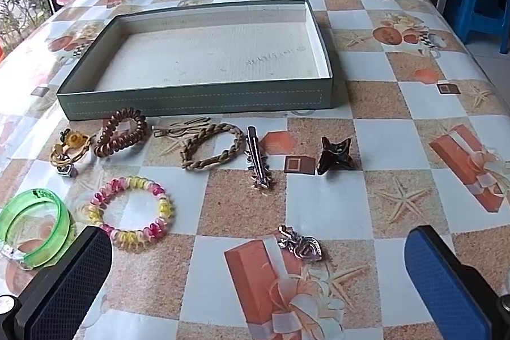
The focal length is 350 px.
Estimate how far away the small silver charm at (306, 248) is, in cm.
24.8
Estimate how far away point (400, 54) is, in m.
0.416
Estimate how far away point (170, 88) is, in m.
0.324
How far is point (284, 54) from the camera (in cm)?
41.9
